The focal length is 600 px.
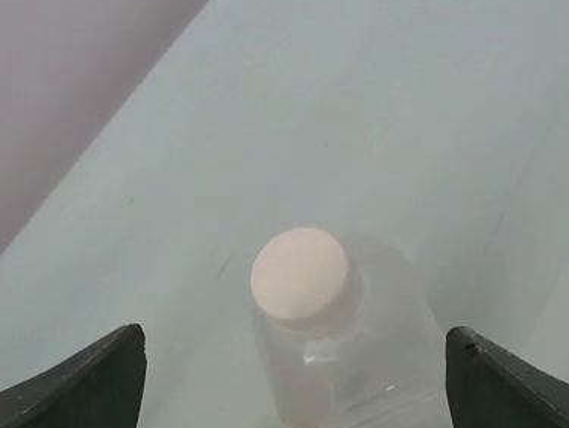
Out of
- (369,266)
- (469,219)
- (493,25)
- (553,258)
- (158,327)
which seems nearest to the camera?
(369,266)

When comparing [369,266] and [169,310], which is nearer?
[369,266]

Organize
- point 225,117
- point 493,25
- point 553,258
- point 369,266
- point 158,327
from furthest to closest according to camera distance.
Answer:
point 225,117
point 493,25
point 158,327
point 553,258
point 369,266

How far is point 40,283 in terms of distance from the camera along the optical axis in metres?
0.582

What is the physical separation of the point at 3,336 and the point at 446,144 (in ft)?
1.459

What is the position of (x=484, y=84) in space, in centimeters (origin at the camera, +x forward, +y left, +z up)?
(51.9, -17.3, 11.1)

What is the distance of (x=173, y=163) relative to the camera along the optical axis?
60.3 centimetres

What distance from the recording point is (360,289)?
22.4 centimetres

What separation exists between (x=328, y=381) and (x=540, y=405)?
152 millimetres

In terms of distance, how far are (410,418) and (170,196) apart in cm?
36.6

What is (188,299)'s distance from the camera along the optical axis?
509mm

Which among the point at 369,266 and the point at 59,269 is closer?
the point at 369,266

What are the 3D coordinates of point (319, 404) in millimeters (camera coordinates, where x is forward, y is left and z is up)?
(242, -15, -80)

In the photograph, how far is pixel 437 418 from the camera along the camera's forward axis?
0.303m

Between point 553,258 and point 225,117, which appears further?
point 225,117

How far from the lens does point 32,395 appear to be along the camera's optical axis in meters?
0.097

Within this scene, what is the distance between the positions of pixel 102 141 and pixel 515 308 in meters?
0.461

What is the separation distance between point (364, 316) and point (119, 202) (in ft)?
1.389

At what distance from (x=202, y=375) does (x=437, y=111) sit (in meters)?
0.299

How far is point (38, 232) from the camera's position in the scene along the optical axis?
0.620 m

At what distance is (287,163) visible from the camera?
550mm

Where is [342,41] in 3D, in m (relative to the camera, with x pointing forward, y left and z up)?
(0.610, -0.058, 0.171)

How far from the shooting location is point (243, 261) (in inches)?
20.08
